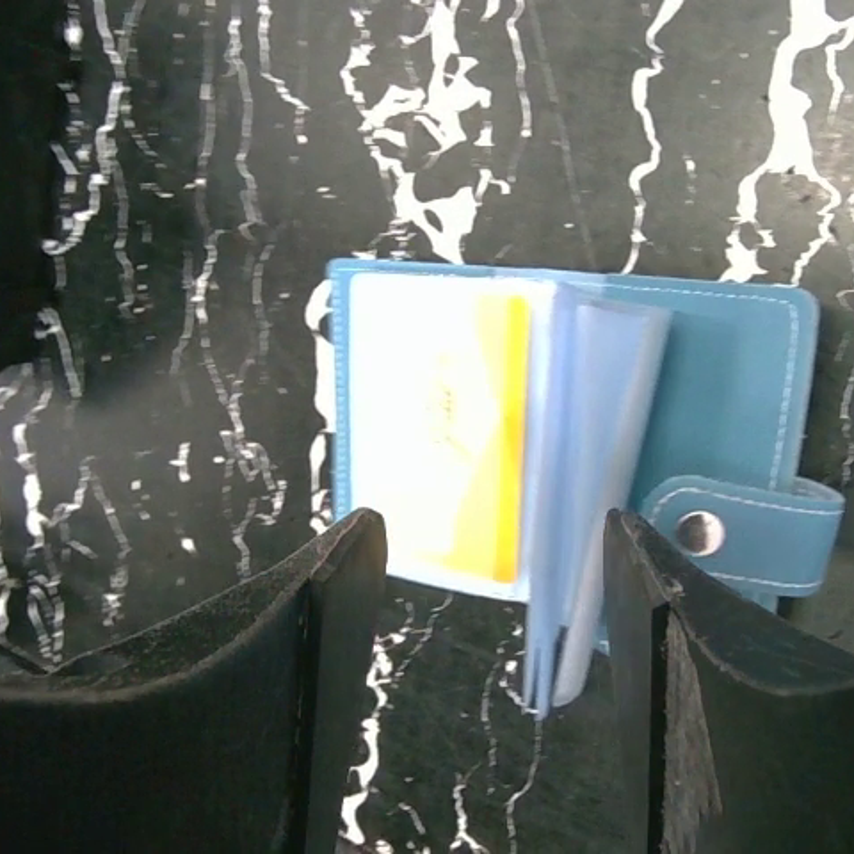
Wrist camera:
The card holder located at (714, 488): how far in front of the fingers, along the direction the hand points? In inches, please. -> 0.4
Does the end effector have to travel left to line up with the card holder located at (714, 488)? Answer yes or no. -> no
